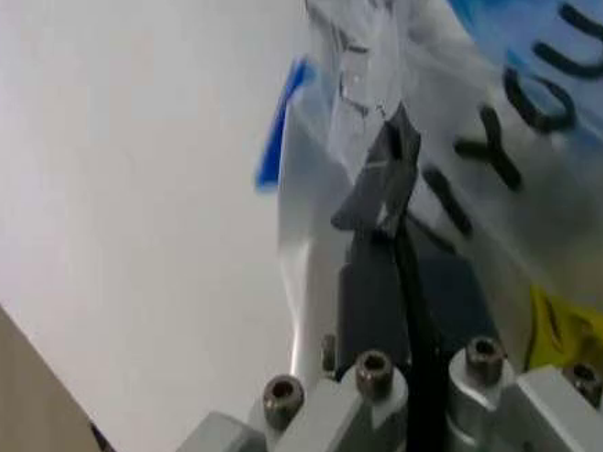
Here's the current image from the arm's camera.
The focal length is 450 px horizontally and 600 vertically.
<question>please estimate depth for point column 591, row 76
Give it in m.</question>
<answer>approx. 0.181 m</answer>
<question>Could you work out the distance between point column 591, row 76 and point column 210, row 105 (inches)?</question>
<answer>approx. 9.6 in</answer>
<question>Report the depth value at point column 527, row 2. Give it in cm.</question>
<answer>approx. 18.6 cm</answer>
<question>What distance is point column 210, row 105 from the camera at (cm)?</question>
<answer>approx. 33.4 cm</answer>
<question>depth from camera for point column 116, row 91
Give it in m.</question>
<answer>approx. 0.396 m</answer>
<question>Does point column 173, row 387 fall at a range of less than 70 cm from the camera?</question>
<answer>yes</answer>
